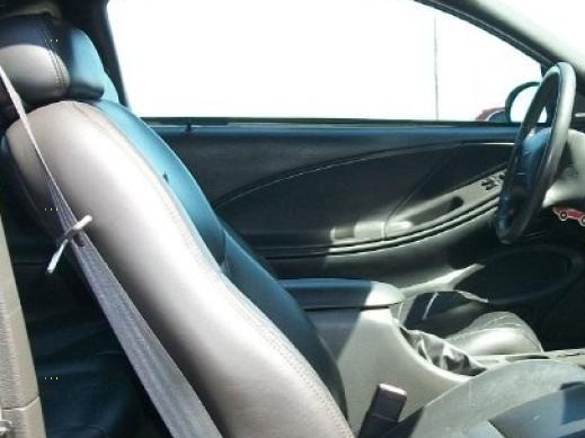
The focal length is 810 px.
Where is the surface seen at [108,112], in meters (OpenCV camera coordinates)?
(-0.27, -0.16, 1.26)

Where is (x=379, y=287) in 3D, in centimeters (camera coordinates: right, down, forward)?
(20, 16, 190)

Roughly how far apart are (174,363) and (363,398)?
2.64 ft

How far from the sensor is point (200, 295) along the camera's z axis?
103 centimetres

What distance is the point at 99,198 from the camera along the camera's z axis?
1.07m

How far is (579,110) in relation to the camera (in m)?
2.62

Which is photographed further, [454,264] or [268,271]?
[454,264]

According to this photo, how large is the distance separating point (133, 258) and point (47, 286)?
1.47 m

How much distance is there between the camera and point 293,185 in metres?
2.76

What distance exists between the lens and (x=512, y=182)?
7.33 ft

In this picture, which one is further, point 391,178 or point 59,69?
point 391,178

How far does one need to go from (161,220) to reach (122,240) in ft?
0.18

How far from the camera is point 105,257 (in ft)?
3.46

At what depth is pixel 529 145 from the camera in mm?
2200

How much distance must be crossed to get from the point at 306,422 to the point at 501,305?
5.04 feet

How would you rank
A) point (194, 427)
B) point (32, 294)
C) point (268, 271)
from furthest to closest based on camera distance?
point (32, 294), point (268, 271), point (194, 427)

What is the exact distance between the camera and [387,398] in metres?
1.63

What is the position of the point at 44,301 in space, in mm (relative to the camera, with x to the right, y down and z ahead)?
(-698, 237, 2419)

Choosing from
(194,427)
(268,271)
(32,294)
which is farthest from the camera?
(32,294)

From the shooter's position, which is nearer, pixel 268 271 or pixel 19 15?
pixel 19 15

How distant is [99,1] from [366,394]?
1586mm

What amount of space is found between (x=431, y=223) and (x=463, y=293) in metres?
0.35

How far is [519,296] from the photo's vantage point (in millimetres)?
2487
